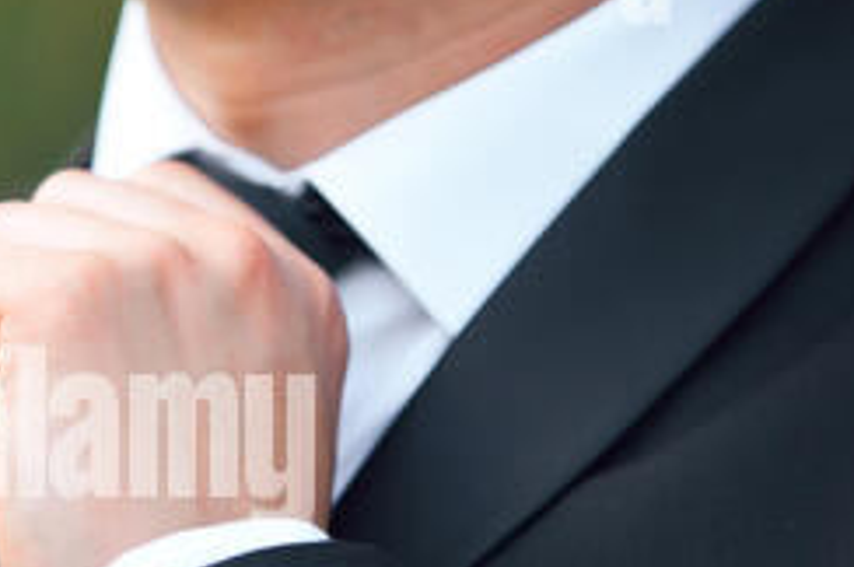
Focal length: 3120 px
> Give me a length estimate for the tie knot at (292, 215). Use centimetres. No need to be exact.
Somewhere around 6 centimeters.
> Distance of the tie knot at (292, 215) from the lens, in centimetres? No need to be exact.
About 84 centimeters from the camera.
